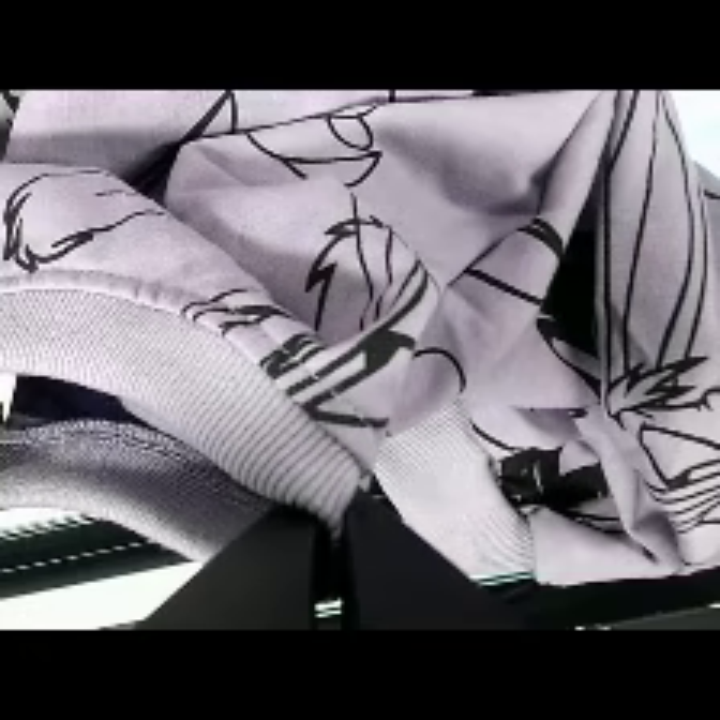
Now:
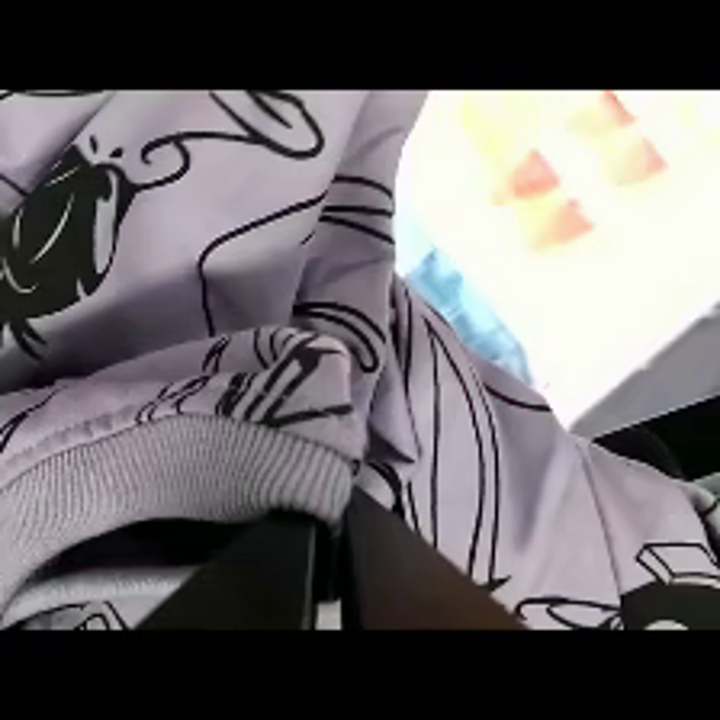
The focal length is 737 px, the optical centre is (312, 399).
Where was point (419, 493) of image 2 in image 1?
[614, 261]
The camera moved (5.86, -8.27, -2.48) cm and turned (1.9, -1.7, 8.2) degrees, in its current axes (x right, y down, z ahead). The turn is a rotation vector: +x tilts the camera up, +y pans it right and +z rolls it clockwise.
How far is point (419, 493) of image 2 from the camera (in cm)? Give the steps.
Same point in image 1: (614, 261)
Lens distortion: small
With the camera's turn undone = (614, 261) rotated by (-1.9, 1.7, -8.2) degrees = (616, 241)
Parallax in y = 241 - 493 = -252 px
Pixels from centre = 241 - 399 = -158 px
Depth = (focal length × move down - pixels from centre × move ahead) / parallax = (737 × (-8.27) - (-158) × (-2.48)) / (-252) = (-6094.99 - 391.84) / (-252) = -6486.83 / (-252) = 25.7 cm
